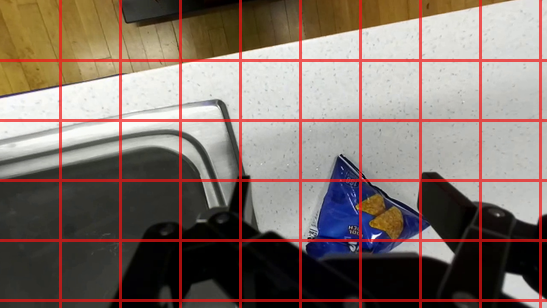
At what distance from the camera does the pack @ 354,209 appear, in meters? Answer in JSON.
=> {"result_m": 0.330}
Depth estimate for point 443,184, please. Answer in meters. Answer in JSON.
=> {"result_m": 0.141}
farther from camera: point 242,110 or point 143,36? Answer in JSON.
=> {"result": "point 143,36"}
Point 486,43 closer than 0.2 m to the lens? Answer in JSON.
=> {"result": false}
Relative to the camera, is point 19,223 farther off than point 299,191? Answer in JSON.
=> {"result": true}
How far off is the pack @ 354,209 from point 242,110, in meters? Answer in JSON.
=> {"result_m": 0.162}
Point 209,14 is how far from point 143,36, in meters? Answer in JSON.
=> {"result_m": 0.247}
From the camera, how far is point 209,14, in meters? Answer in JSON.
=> {"result_m": 1.121}
